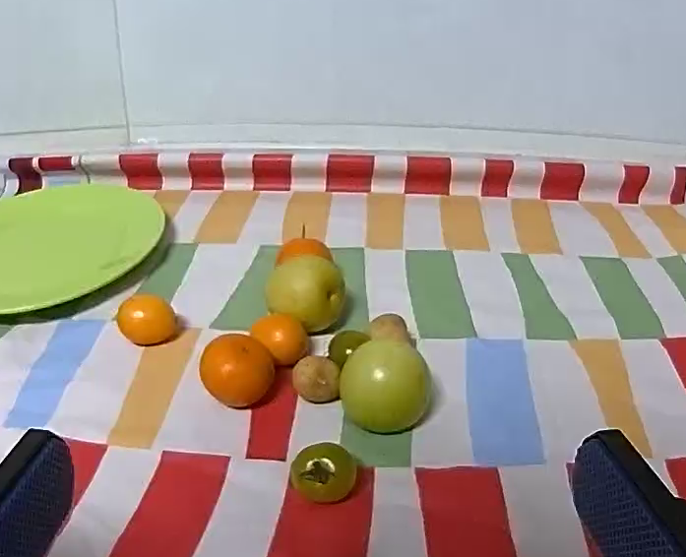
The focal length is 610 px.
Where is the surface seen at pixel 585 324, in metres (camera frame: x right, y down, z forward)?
(0.167, 0.033, 0.395)

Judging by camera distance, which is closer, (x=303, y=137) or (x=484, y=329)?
(x=484, y=329)

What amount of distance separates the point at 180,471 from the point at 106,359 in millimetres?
108

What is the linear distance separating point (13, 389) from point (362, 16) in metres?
0.42

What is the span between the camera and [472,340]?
383 mm

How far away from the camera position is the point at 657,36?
0.50 metres

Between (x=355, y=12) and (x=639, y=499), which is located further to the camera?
(x=355, y=12)

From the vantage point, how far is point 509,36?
0.51m

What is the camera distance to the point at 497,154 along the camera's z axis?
55.9cm

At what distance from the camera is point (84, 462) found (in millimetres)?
287

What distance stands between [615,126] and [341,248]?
0.31 metres

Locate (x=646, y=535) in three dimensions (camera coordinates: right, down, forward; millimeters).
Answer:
(46, 40, 78)

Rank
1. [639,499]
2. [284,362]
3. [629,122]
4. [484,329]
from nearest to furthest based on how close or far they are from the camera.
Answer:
[639,499]
[284,362]
[484,329]
[629,122]

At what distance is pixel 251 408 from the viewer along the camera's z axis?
0.33 meters

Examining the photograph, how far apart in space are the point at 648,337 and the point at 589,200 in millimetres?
223

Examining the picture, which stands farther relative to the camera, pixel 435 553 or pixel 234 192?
pixel 234 192

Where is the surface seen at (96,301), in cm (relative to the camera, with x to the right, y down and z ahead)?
(-17.7, 1.8, 41.3)

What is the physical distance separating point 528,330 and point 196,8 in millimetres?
402

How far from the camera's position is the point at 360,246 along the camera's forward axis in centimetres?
48.6

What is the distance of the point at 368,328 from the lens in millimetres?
362

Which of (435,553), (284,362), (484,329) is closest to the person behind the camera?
(435,553)

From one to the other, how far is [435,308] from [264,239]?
0.16 meters

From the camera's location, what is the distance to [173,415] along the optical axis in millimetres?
319
